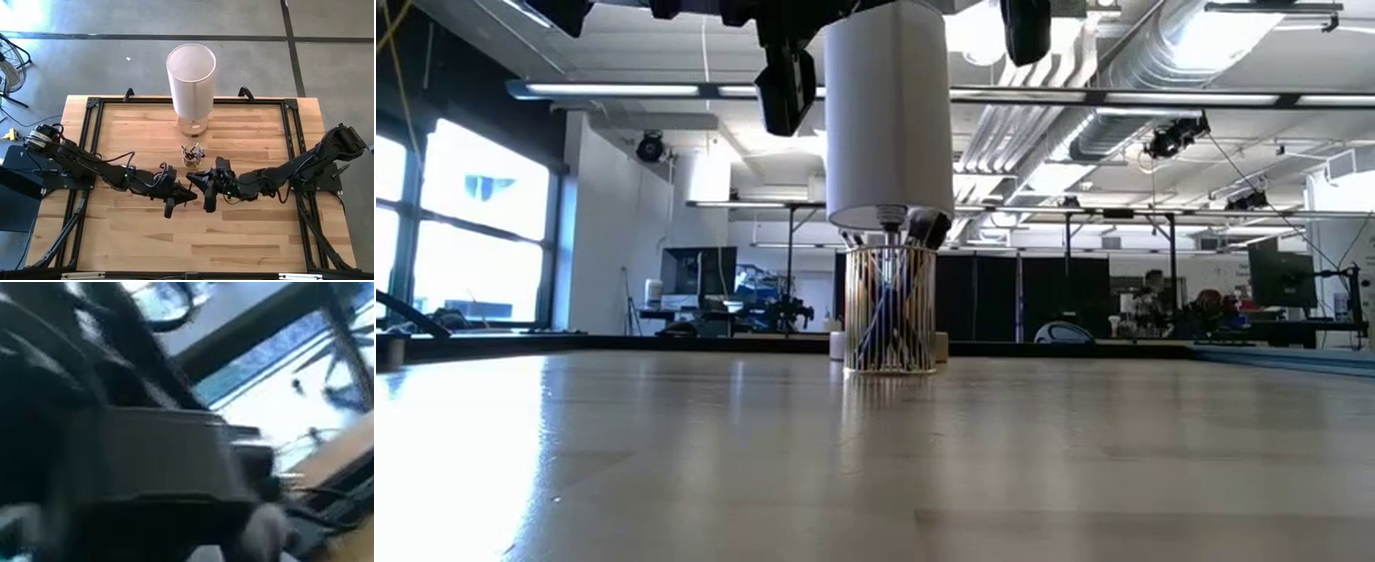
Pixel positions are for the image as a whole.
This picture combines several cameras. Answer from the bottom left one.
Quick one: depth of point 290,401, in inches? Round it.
122 inches.
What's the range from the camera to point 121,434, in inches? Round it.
6 inches.
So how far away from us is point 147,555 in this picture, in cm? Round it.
16 centimeters.
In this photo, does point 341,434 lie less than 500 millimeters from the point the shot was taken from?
Nope.
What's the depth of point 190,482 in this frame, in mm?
152 millimeters.
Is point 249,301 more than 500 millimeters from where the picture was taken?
Yep.
